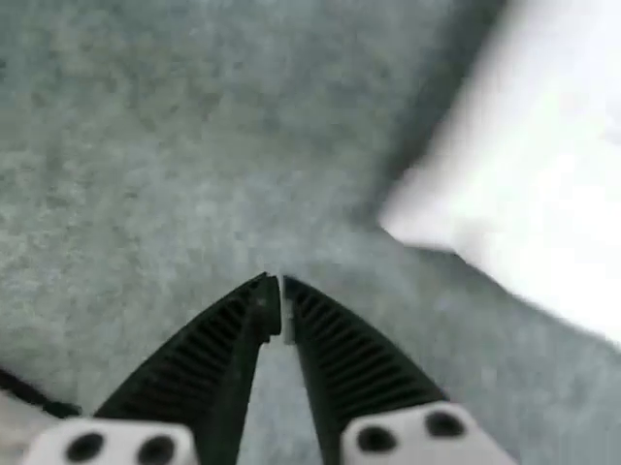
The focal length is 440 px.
Input: Tell me which of the spot at pixel (x=533, y=390) and the spot at pixel (x=404, y=94) sits nearer to the lens. Reply in plain English.
Output: I'd say the spot at pixel (x=404, y=94).
Input: Tell me which of the spot at pixel (x=488, y=63) and the spot at pixel (x=21, y=431) sits nearer to the lens. Reply in plain English.
Output: I'd say the spot at pixel (x=488, y=63).
Input: Tell me which of the spot at pixel (x=605, y=407) and the spot at pixel (x=313, y=245) sits nearer to the lens. Reply in plain English.
Output: I'd say the spot at pixel (x=313, y=245).
Input: I'm wondering how far the spot at pixel (x=533, y=390) is from the spot at pixel (x=404, y=94). Reply in plain English.
Output: About 5.4 in, straight-line.
Input: Tell me the distance between the camera and the spot at pixel (x=614, y=29). Reply in plain English.
Output: Estimated at 4.7 in.
Input: How far is the spot at pixel (x=21, y=431) to the spot at pixel (x=605, y=407)? Reply in plain English.
Output: ~9.8 in
Input: If you measured straight from the spot at pixel (x=313, y=245) to the spot at pixel (x=488, y=63) with a ruler, what would you get? Reply in plain English.
Output: Estimated: 3.1 in.
